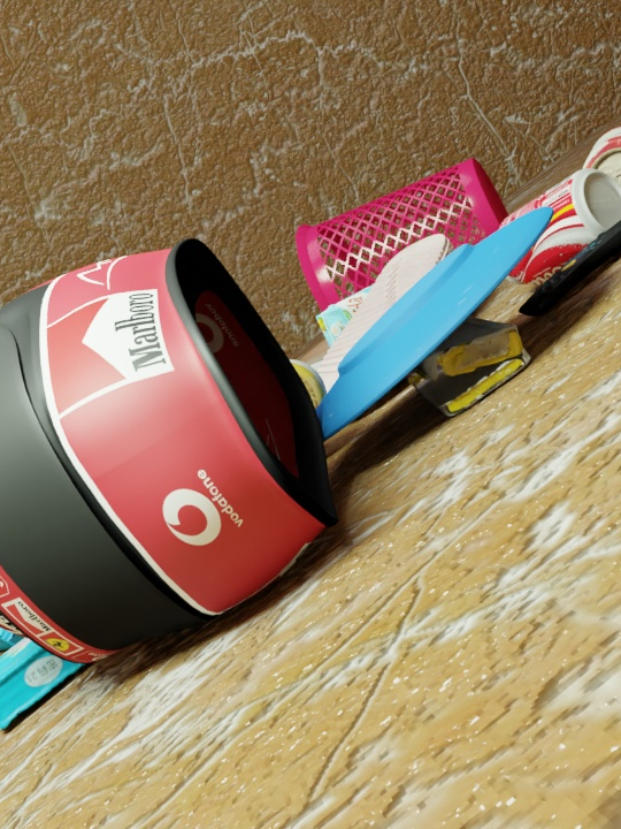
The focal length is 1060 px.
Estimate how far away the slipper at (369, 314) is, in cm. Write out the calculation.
Opposite edges: (439, 233), (318, 373)
True size across the line of sight ≈ 16.5 cm
Size in pixels = √((439 - 318)² + (373 - 233)²) = 185 px
Depth = focal length × true size / size in pixels = 1060 × 16.5 / 185 = 94.5 cm
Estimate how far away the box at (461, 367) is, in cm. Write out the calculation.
Opposite edges: (429, 402), (515, 326)
True size across the line of sight ≈ 7.8 cm
Size in pixels = √((515 - 429)² + (402 - 326)²) = 115 px
Depth = focal length × true size / size in pixels = 1060 × 7.8 / 115 = 71.9 cm
